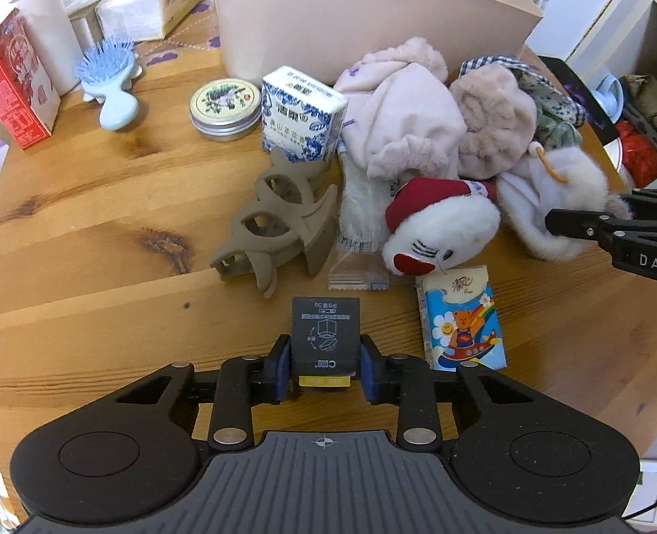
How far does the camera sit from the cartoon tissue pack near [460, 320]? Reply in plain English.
Seen from the camera, the cartoon tissue pack near [460, 320] lies at a depth of 6.6 inches.

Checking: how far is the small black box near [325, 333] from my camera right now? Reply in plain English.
The range from the camera to the small black box near [325, 333] is 5.4 inches.

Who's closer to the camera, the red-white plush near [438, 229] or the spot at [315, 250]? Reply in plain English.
Of the red-white plush near [438, 229] and the spot at [315, 250], the lower depth value goes to the red-white plush near [438, 229].

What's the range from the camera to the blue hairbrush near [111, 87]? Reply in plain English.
The picture puts the blue hairbrush near [111, 87] at a depth of 7.6 inches.

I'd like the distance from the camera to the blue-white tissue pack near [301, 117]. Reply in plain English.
Relative to the camera, the blue-white tissue pack near [301, 117] sits at a depth of 6.3 inches.

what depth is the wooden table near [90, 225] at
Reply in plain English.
The range from the camera to the wooden table near [90, 225] is 7.1 inches.

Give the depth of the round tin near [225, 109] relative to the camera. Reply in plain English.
The distance between the lens and the round tin near [225, 109] is 7.7 inches.

